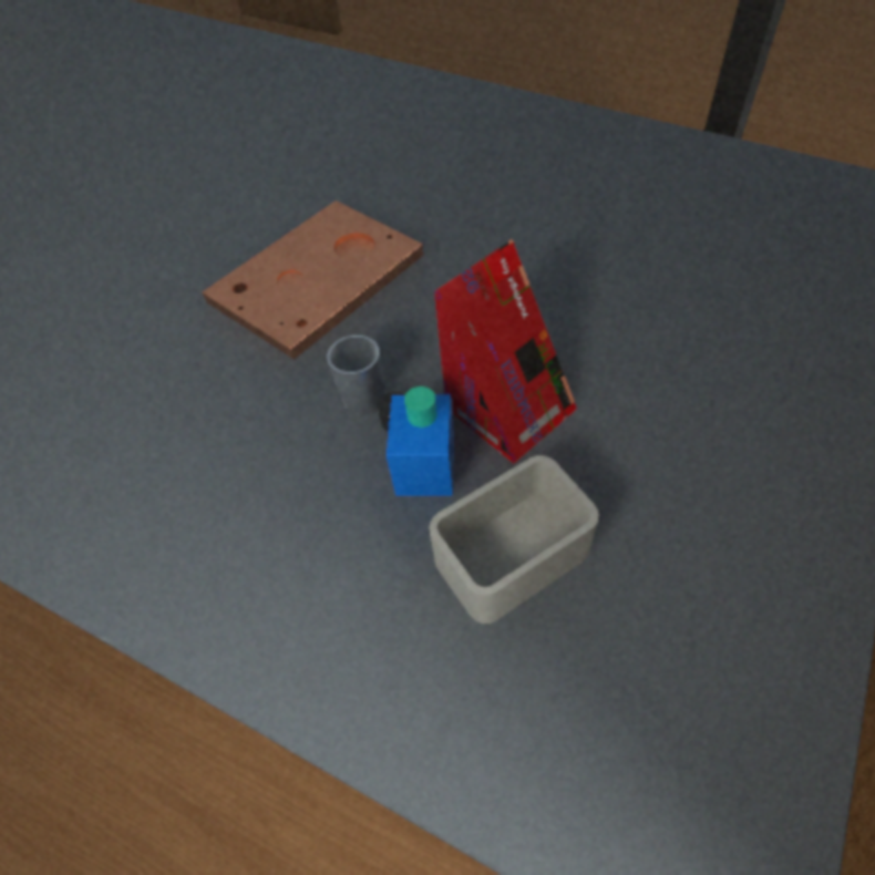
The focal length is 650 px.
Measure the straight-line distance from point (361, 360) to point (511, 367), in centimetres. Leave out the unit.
15.3

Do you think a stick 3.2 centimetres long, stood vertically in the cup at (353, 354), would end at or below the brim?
Yes

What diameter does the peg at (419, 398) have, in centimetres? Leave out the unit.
2.5

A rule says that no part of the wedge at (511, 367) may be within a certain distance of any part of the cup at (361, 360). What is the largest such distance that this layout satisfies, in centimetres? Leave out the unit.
5.8

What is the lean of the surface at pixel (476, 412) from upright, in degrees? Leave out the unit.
0

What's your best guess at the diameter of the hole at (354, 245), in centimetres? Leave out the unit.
4.8

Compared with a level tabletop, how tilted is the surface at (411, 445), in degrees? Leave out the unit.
2

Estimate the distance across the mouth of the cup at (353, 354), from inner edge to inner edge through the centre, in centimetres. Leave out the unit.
4.3

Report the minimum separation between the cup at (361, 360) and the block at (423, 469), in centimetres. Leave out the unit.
3.8

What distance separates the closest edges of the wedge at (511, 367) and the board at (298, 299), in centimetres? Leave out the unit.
16.8

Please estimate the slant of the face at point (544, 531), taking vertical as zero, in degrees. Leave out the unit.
90

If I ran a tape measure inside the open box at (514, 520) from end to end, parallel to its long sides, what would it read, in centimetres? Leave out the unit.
10.7

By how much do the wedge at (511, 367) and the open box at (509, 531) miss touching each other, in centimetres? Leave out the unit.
3.4

